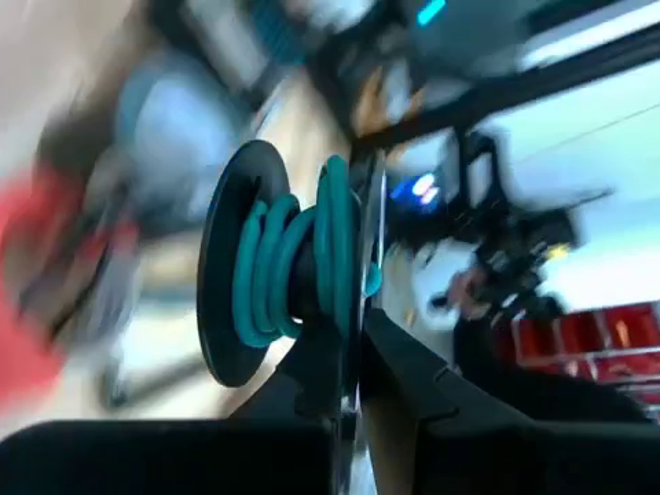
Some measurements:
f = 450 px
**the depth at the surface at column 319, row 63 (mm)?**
649

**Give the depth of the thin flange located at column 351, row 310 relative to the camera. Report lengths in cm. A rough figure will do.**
10

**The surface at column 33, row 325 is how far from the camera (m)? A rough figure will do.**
0.17

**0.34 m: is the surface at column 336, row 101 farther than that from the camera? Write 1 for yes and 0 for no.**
1

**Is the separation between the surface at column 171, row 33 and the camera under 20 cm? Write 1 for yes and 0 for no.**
0

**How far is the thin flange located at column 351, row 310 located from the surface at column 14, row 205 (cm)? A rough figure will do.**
16

